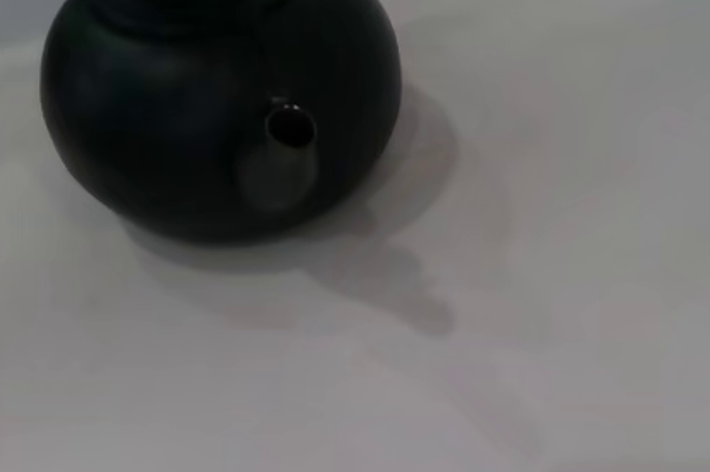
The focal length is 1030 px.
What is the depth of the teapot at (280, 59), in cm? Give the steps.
Real size ≈ 12.6 cm
Edges: (58, 12), (401, 86)
Apparent size = √((401 - 58)² + (86 - 12)²) = 351 px
Distance = focal length · real size / apparent size = 1030 · 12.6 / 351 = 37.0 cm
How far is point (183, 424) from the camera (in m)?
0.340
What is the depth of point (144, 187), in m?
0.358
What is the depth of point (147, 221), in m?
0.375
